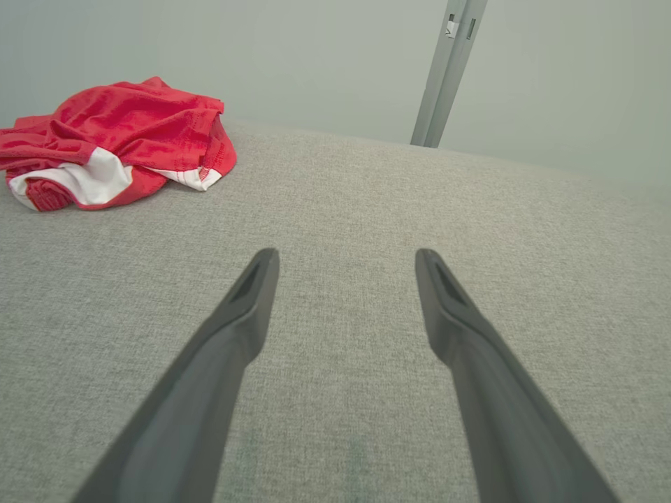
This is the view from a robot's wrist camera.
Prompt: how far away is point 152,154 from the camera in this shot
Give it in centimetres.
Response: Roughly 27.2 cm.

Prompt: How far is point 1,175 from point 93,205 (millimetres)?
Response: Roughly 113 mm.

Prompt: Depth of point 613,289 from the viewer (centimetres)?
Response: Roughly 25.2 cm.

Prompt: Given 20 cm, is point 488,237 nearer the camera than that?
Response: No.

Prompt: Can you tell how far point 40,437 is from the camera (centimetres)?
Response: Roughly 14.3 cm.

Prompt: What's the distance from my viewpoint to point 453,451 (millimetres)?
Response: Roughly 162 mm.

